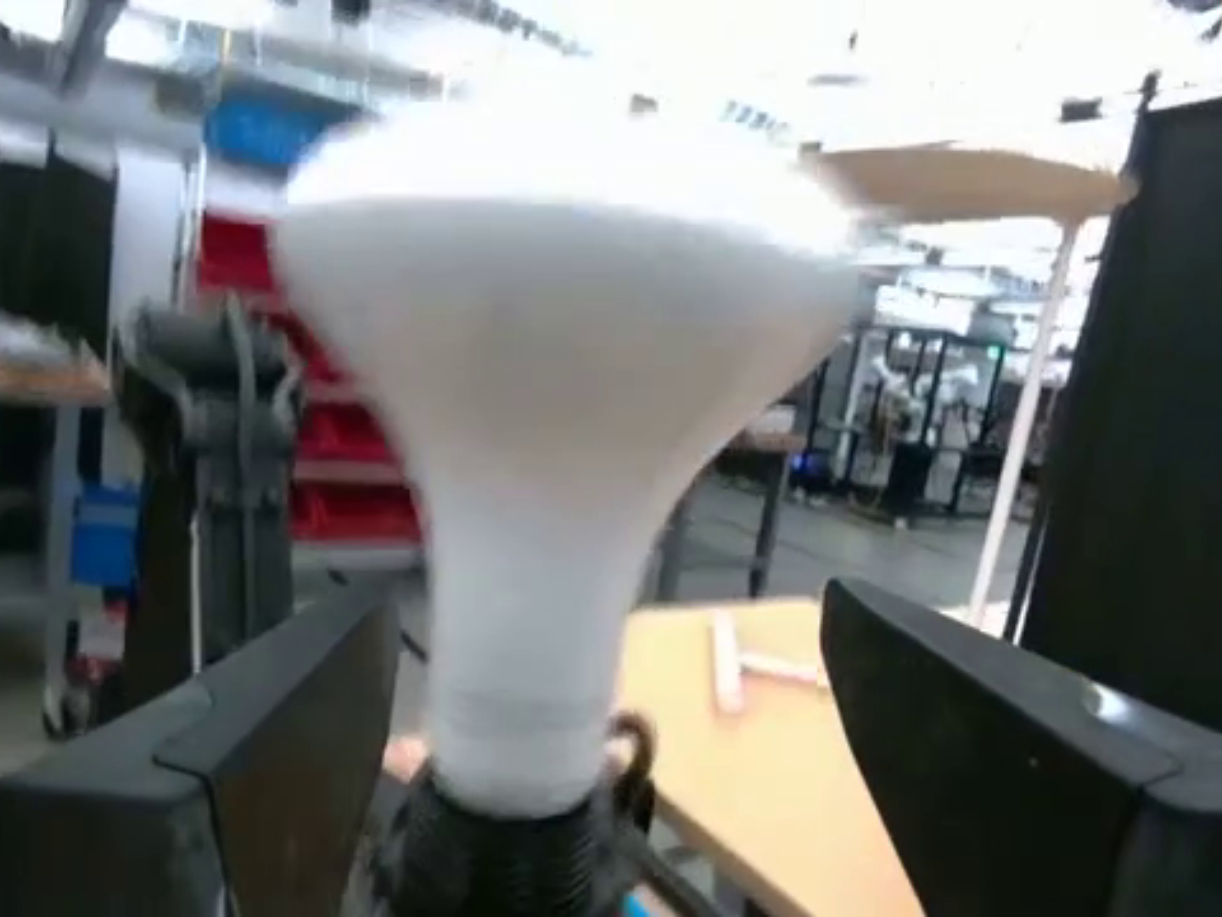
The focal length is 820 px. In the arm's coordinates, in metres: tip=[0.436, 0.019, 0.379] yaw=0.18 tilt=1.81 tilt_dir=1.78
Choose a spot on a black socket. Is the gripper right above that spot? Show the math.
Black socket: pixel (492, 854)
Where the gripper would land: (615, 600)
Gap right in the picture ≈ -0.013 m
Gap up in the picture ≈ 0.013 m (measured in the arm's xy plane; from this camera angle, the point appears below the landing spot)
Picture right, in the arm's axes = (cos(yaw), sin(yaw)) = (cos(0.18), sin(0.18)) = (0.984, 0.179)
Picture up, in the arm's axes = (-sin(yaw), cos(yaw)) = (-0.179, 0.984)
Move = gap right × picture right + gap up × picture up = -0.013 × (0.984, 0.179) + 0.013 × (-0.179, 0.984) = (-0.015, 0.010) m
Goal = tip + move = (0.436, 0.019) + (-0.015, 0.010) = (0.421, 0.029) m
Length of the move = √((-0.015)² + 0.010²) = 0.018 m
Lined up (within 0.02 m)? 0.018 < 0.02, so yes
